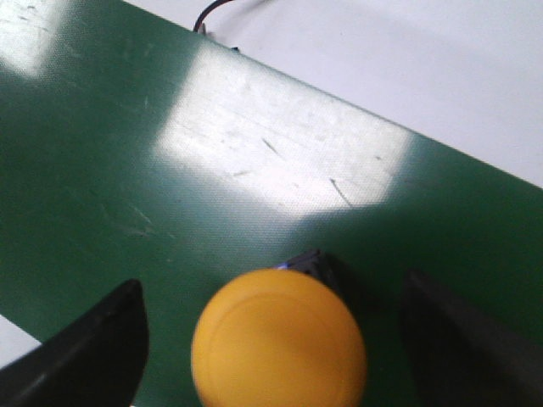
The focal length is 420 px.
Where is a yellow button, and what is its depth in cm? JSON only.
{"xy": [277, 342], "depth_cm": 9.1}
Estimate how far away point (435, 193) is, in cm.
15.7
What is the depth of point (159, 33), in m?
0.182
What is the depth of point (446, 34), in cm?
23.4
